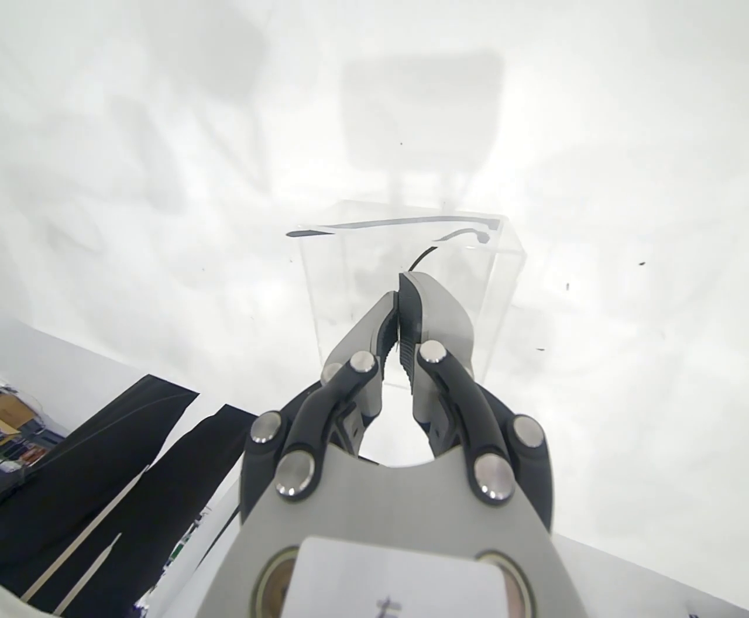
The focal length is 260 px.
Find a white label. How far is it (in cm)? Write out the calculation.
Location: (339, 578)
Edges: (292, 577), (502, 577)
Size in the image = 502 - 292 = 210 px
Physical size ~ 3.6 cm
Depth = focal length * physical size / size in the image = 260 * 3.6 / 210 = 4.5 cm
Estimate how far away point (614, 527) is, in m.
0.243
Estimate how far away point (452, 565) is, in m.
0.046
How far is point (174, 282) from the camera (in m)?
0.214
